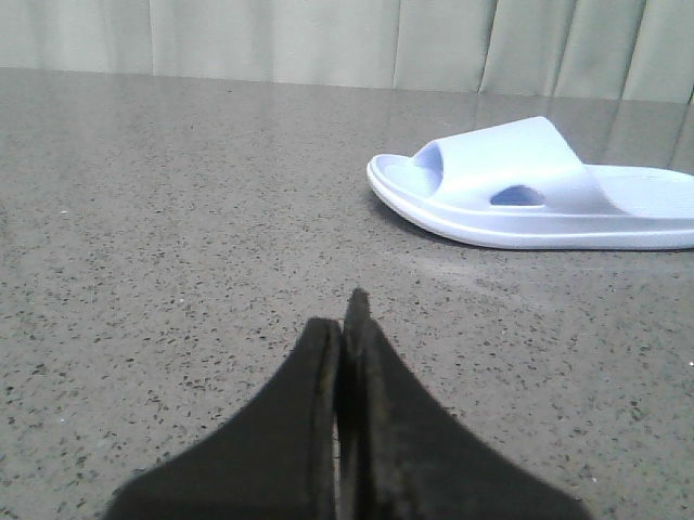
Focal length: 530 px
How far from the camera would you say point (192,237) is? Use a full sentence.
The distance between the camera and point (192,237) comes out to 0.316 m.

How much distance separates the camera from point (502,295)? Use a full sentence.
The estimated depth of point (502,295) from the camera is 0.277 m.

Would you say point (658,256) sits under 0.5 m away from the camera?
Yes

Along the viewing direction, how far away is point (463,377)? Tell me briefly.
The camera is separated from point (463,377) by 0.221 m.

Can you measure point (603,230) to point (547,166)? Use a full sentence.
The vector from point (603,230) to point (547,166) has a length of 0.052 m.

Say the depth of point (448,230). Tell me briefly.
From the lens, point (448,230) is about 0.319 m away.

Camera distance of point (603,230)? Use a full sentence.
From where the picture was taken, point (603,230) is about 0.319 m away.

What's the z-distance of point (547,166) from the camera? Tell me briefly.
Point (547,166) has a depth from the camera of 0.316 m.

